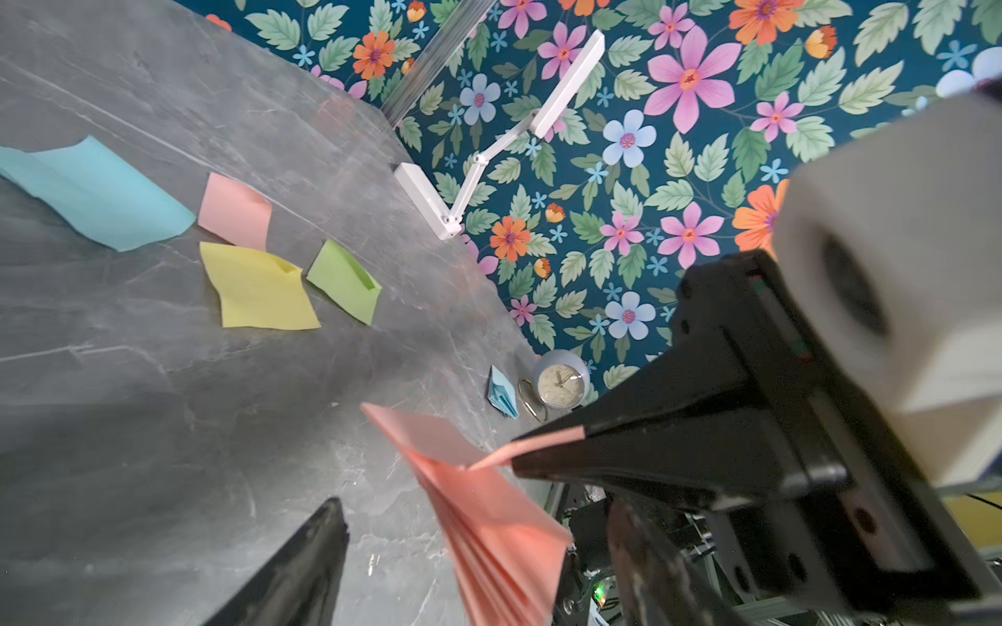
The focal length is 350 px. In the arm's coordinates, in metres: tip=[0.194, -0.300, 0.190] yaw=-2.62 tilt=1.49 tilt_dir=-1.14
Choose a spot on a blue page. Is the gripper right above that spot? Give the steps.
Blue page: pixel (81, 179)
Spot straight below the gripper: (451, 531)
Error right in the image ≈ -0.207 m
Error up in the image ≈ 0.185 m
Image right, in the arm's axes = (cos(yaw), sin(yaw)) = (cos(-2.62), sin(-2.62)) = (-0.867, -0.498)
Image up, in the arm's axes = (-sin(yaw), cos(yaw)) = (0.498, -0.867)
Move = error right * image right + error up * image up = -0.207 * (-0.867, -0.498) + 0.185 * (0.498, -0.867) = (0.272, -0.057) m
New position = tip + move = (0.194, -0.300) + (0.272, -0.057) = (0.466, -0.357) m
Distance to move = sqrt(0.272^2 + (-0.057)^2) = 0.278 m
Lined up (within 0.02 m)? 0.278 >= 0.02, so no
